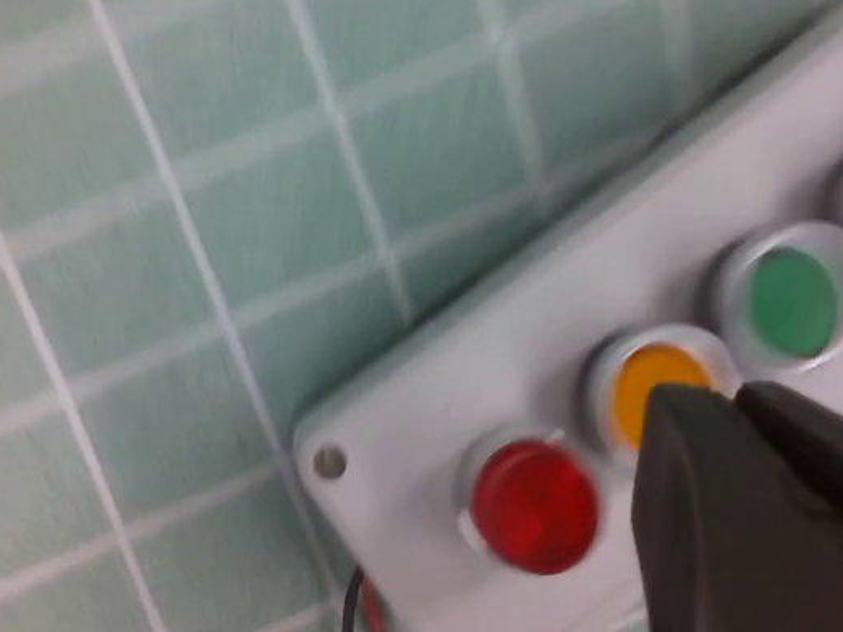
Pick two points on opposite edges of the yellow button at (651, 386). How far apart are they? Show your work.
True size ≈ 1.9 cm
Endpoints: (615, 417), (688, 355)
Apparent size = √((688 − 615)² + (417 − 355)²) = 96 px
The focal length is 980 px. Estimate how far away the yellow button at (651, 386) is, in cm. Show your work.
Distance = focal length × true size ÷ apparent size = 980 × 1.9 ÷ 96 = 19.4 cm
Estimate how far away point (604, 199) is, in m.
0.219
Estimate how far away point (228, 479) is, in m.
0.270
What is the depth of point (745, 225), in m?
0.209
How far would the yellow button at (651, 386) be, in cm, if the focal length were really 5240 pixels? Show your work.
Distance = focal length × true size ÷ apparent size = 5240 × 1.9 ÷ 96 = 103.7 cm
